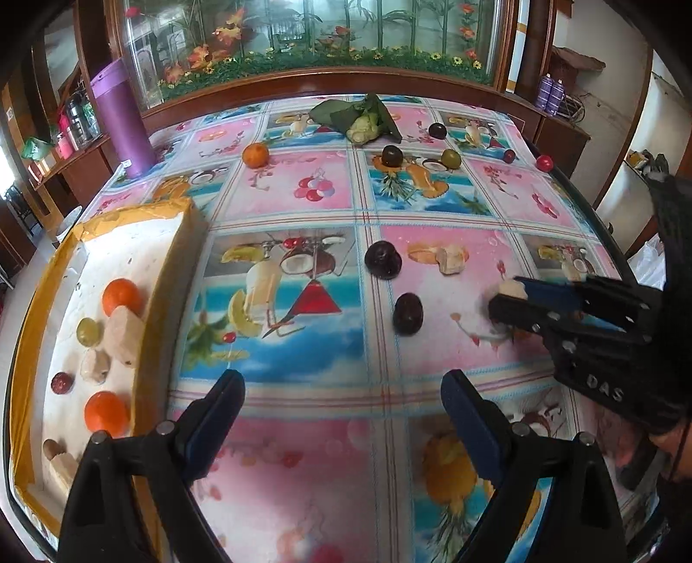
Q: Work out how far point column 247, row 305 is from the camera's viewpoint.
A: Approx. 17.5 cm
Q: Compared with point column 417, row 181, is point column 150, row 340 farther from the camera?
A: No
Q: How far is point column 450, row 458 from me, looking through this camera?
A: Approx. 12.0 cm
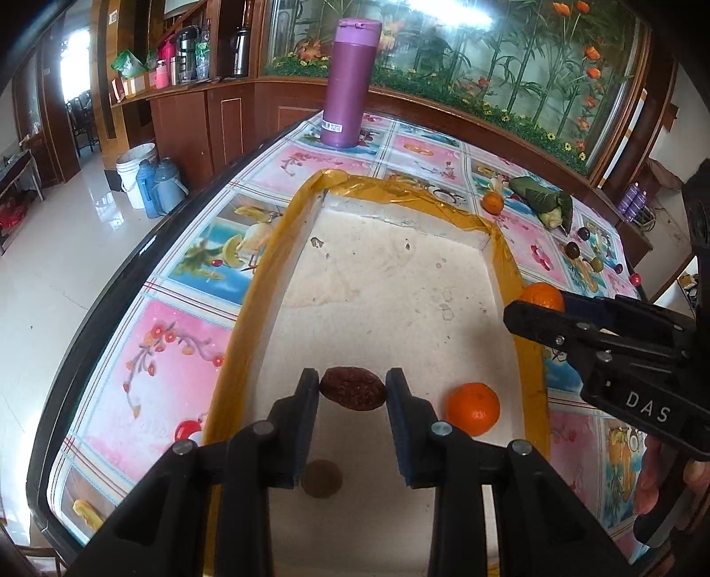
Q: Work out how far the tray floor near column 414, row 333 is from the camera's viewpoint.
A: Approx. 19.3 cm
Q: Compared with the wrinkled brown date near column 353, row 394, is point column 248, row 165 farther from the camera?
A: Yes
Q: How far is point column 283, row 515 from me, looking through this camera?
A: Approx. 11.0 cm
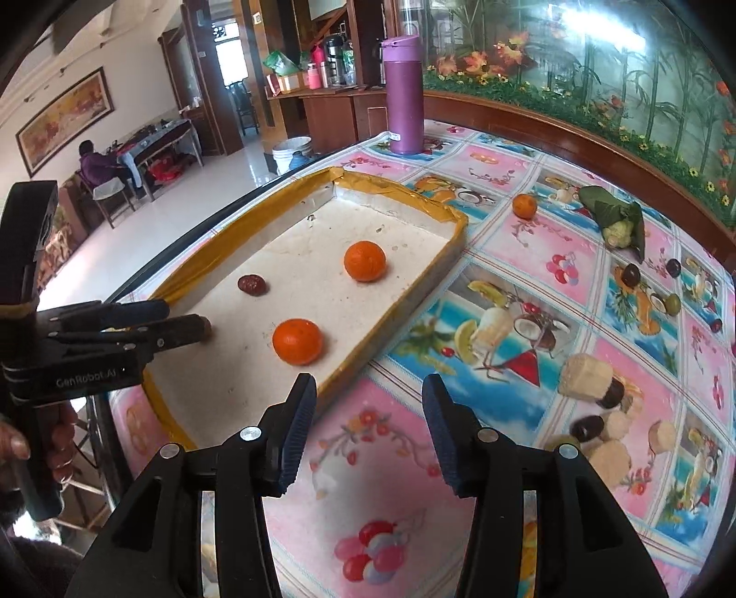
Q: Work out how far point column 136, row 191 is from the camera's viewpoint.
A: Approx. 249.2 cm
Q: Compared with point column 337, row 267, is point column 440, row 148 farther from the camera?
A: Yes
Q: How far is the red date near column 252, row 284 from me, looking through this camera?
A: Approx. 24.4 cm
